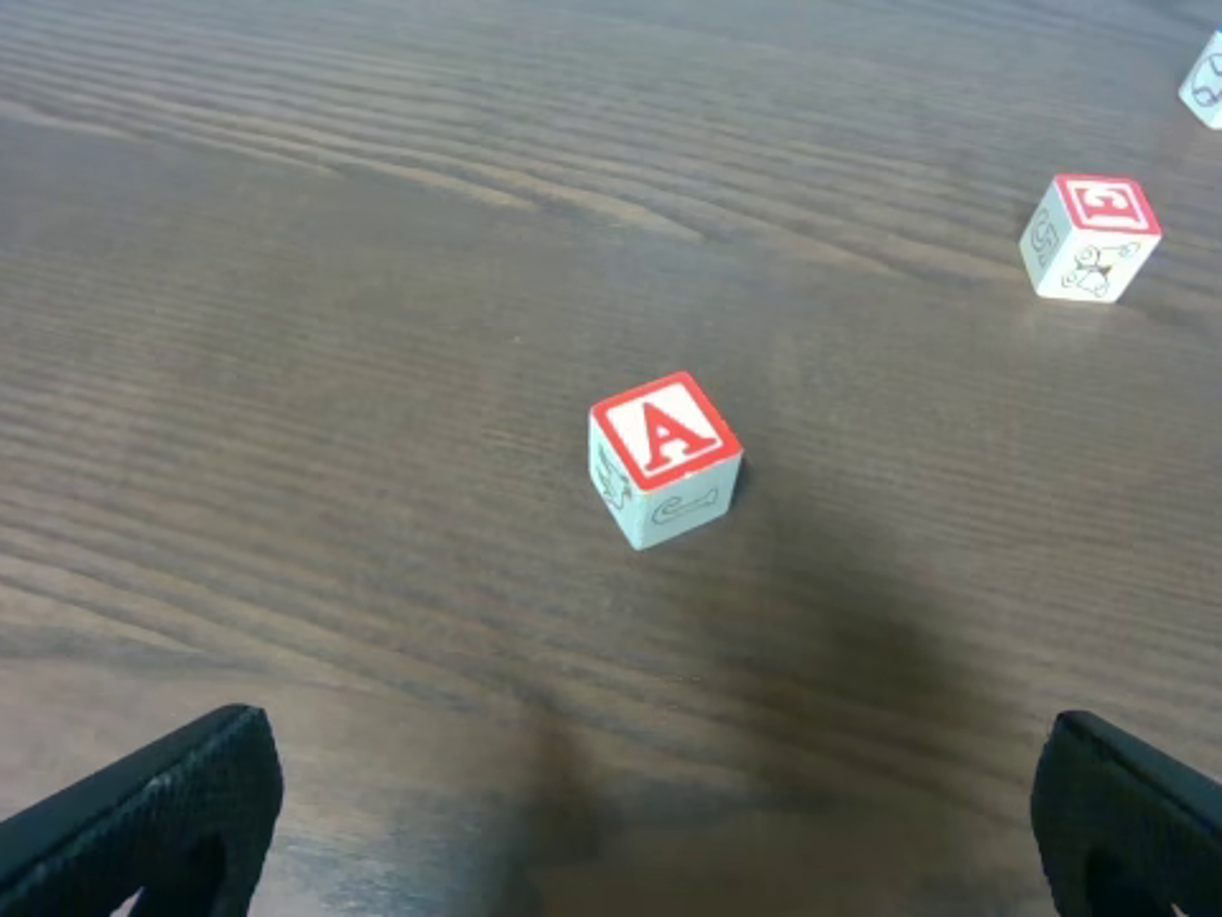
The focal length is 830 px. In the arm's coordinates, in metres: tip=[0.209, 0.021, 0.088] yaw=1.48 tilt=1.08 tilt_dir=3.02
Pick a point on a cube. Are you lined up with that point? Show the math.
Cube: at (663, 447)
Going straight down, the gripper lands at: (611, 889)
Gap right in the image ≈ 0.008 m
Gap up in the image ≈ 0.094 m
Image right, in the arm's axes = (cos(yaw), sin(yaw)) = (cos(1.48), sin(1.48)) = (0.091, 0.996)
Image up, in the arm's axes = (-sin(yaw), cos(yaw)) = (-0.996, 0.091)
Move = gap right × image right + gap up × image up = 0.008 × (0.091, 0.996) + 0.094 × (-0.996, 0.091) = (-0.093, 0.017) m
Goal = tip + move = (0.209, 0.021) + (-0.093, 0.017) = (0.116, 0.038) m
Distance to move = √((-0.093)² + 0.017²) = 0.095 m
Lined up (within 0.02 m)? 0.095 ≥ 0.02, so no
